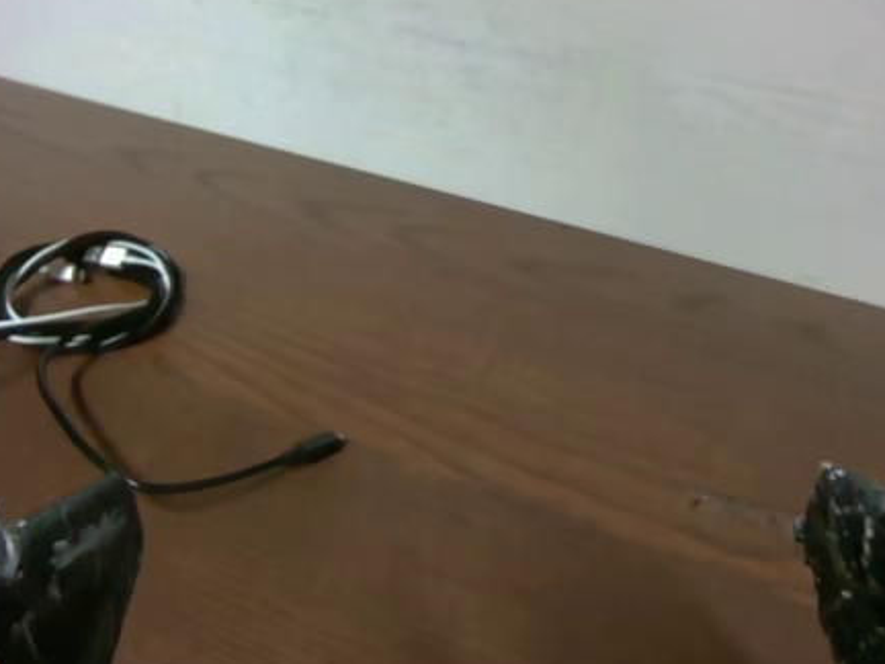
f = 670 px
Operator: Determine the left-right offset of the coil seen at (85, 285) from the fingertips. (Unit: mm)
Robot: left: 247
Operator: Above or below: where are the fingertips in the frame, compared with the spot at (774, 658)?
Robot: above
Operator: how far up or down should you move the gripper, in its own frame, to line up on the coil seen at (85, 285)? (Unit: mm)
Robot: down: 97
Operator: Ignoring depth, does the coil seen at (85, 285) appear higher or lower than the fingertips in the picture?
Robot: higher
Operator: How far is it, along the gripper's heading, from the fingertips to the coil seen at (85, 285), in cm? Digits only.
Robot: 32.5
